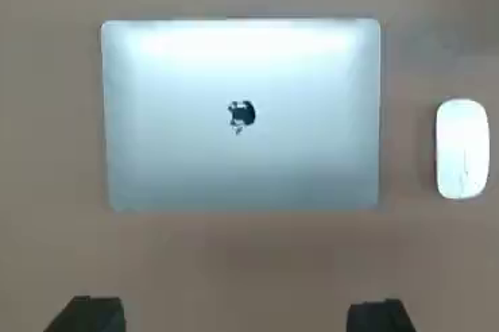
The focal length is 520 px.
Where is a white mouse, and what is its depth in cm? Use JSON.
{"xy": [461, 150], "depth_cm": 57.9}
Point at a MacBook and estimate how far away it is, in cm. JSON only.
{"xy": [242, 116], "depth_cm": 57.9}
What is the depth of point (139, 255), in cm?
60.4
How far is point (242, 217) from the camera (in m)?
0.600
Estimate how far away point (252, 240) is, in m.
0.604
